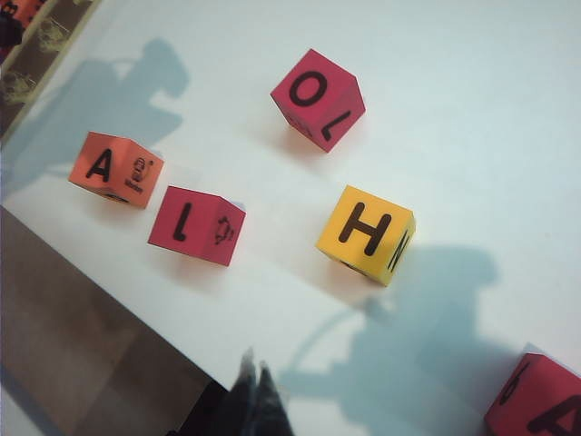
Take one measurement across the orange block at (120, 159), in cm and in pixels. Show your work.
Real span ≈ 5.7 cm
Edge pixels: (105, 196), (129, 139)
Span in pixels = √((129 - 105)² + (196 - 139)²) = 62 px
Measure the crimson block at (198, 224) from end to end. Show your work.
Real span ≈ 6.8 cm
Edge pixels: (158, 212), (238, 236)
Span in pixels = √((238 - 158)² + (236 - 212)²) = 84 px
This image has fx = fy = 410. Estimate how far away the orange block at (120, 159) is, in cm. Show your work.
Distance from the camera = focal length × real span / span in pixels = 410 × 5.7 / 62 = 37.7 cm
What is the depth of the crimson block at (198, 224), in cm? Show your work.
Distance from the camera = focal length × real span / span in pixels = 410 × 6.8 / 84 = 33.2 cm
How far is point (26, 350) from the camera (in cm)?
132.1
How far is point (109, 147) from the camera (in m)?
0.372
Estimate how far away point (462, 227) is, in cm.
30.8
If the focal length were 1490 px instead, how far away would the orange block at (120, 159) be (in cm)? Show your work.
Distance from the camera = focal length × real span / span in pixels = 1490 × 5.7 / 62 = 137.0 cm
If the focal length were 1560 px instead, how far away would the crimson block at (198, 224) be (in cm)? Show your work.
Distance from the camera = focal length × real span / span in pixels = 1560 × 6.8 / 84 = 126.3 cm
